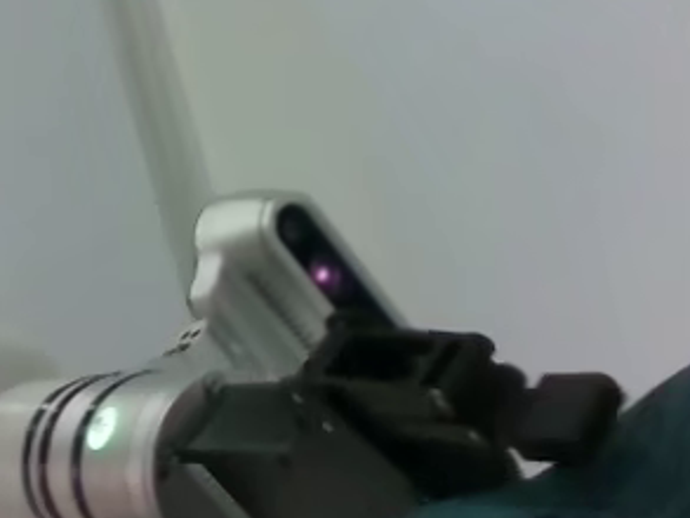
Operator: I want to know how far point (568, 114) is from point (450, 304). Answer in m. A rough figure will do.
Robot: I get 0.21 m.
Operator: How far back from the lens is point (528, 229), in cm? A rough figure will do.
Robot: The depth is 94 cm.
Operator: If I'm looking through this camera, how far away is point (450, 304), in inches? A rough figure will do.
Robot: It's 41 in away.
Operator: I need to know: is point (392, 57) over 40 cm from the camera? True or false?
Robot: true
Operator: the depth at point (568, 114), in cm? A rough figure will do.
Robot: Looks like 88 cm.
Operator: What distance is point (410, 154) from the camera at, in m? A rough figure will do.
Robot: It's roughly 1.04 m from the lens.
